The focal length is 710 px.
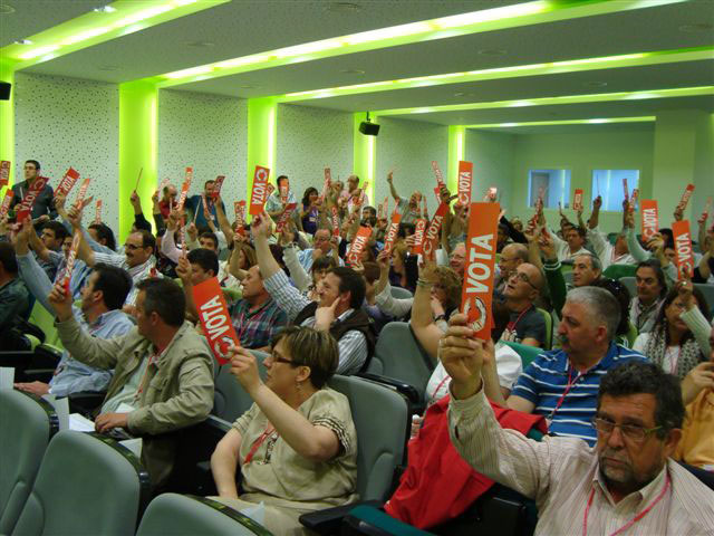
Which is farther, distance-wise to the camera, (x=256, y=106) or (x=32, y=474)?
(x=256, y=106)

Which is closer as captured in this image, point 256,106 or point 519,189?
point 256,106

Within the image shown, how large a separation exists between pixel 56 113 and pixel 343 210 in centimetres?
486

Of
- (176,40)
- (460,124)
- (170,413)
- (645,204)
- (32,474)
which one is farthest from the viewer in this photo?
(460,124)

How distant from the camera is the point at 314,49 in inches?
365

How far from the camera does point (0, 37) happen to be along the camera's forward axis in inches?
321

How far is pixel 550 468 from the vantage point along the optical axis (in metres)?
1.76

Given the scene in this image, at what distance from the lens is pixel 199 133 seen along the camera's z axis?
1255 cm

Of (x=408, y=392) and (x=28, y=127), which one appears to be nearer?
(x=408, y=392)

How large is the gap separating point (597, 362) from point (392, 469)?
0.81m

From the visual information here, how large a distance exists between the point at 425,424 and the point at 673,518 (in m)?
0.70

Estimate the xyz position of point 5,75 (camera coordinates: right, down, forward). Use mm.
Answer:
(-5066, -2770, 10250)

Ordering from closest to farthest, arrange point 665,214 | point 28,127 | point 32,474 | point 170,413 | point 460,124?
point 32,474, point 170,413, point 28,127, point 665,214, point 460,124

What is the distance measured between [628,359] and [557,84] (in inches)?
347

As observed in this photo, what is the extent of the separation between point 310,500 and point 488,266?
1038mm

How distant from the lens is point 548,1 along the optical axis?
22.2 ft

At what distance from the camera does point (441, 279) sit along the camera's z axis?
3.67 m

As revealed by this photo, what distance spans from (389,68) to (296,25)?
2.60m

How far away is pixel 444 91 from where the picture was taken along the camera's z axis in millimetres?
11508

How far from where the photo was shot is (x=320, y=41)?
880cm

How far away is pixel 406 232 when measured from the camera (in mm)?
7930

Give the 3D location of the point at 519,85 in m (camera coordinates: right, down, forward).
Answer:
(2.43, -2.73, 10.66)

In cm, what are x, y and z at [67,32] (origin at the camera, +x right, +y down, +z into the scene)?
(-361, -293, 889)
